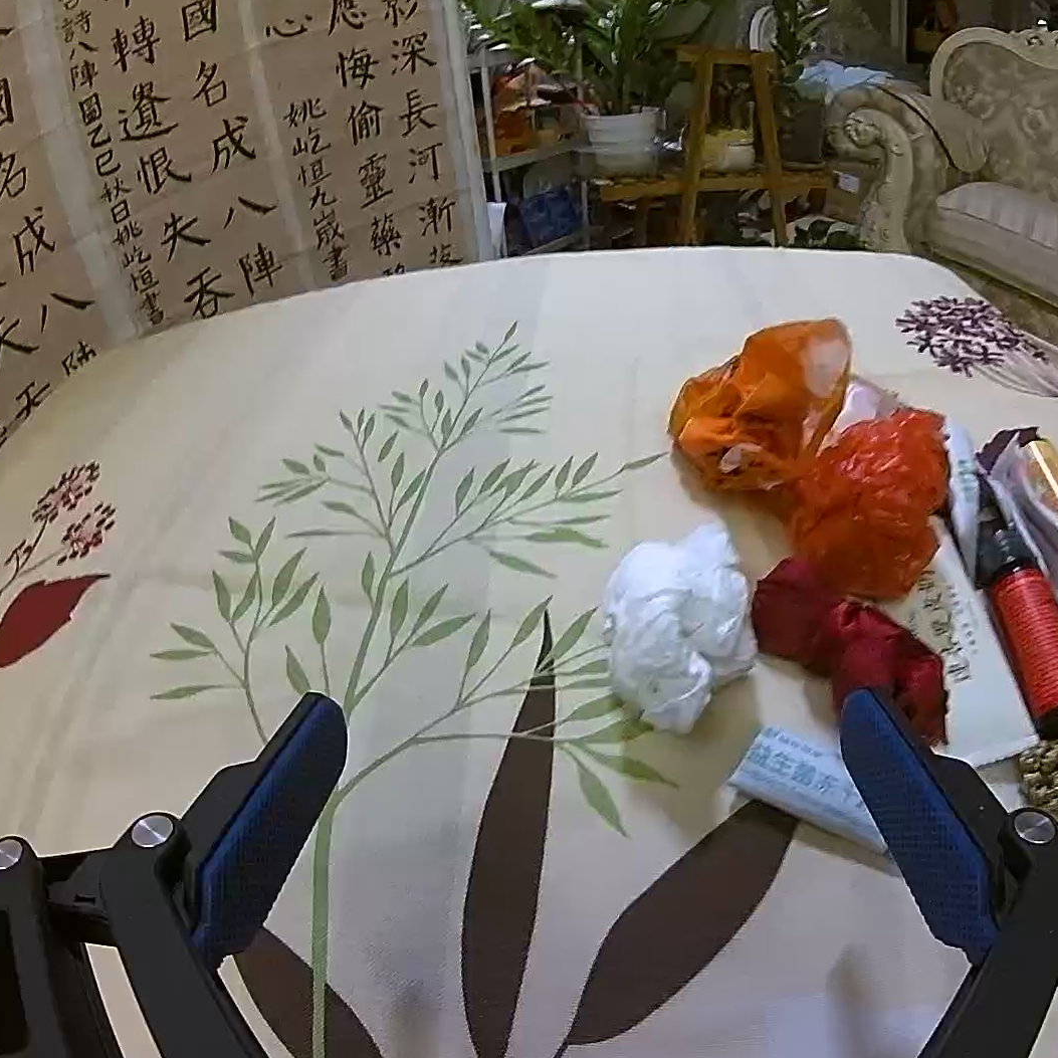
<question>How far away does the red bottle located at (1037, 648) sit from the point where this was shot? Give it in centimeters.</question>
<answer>15 cm</answer>
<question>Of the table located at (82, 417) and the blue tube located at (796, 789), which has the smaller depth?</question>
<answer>the blue tube</answer>
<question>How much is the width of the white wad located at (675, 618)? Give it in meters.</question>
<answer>0.04 m</answer>
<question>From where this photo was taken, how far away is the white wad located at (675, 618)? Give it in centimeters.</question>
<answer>15 cm</answer>
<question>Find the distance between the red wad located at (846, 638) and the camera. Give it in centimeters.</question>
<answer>15 cm</answer>
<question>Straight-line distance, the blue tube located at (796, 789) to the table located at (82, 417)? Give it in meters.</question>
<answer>0.49 m</answer>
